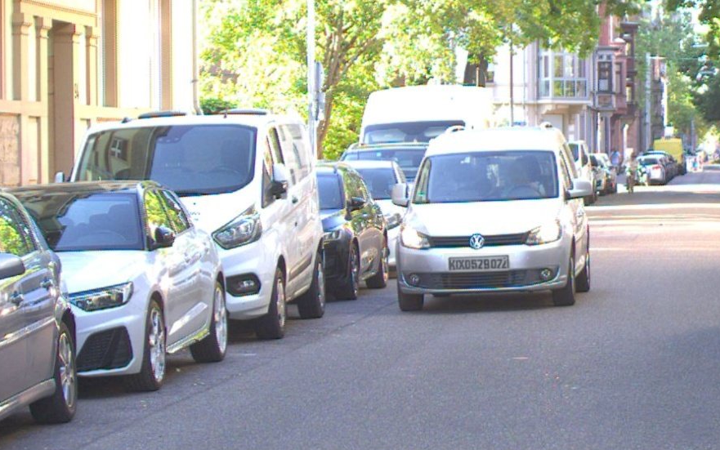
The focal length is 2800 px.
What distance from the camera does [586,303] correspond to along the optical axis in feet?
91.2

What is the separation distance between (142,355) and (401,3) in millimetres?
43150

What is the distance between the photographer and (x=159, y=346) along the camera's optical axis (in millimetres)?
18444

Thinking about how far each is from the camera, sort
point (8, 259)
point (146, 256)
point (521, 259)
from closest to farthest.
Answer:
point (8, 259) → point (146, 256) → point (521, 259)

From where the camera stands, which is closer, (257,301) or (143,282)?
(143,282)

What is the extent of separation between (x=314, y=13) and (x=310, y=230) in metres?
40.0

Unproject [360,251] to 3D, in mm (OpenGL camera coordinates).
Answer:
(3, -282, -29658)

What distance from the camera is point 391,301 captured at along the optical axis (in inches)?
1145

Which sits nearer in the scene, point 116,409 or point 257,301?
point 116,409

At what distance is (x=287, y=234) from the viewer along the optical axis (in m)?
23.8

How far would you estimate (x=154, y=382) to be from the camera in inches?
736

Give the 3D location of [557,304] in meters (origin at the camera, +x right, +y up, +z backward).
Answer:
(1.95, -0.77, -27.48)

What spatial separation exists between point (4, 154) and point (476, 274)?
21.4 feet

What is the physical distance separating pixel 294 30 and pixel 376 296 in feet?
119

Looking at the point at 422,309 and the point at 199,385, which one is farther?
the point at 422,309

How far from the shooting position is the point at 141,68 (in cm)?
3893

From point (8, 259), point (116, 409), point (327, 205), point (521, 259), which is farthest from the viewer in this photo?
point (521, 259)

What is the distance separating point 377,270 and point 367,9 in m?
32.9

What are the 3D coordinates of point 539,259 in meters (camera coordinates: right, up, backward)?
(1.75, -0.33, -27.33)

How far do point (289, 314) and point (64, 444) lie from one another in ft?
28.4

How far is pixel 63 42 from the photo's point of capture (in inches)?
1343

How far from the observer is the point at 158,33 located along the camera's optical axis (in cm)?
3996

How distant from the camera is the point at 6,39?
32.6 m
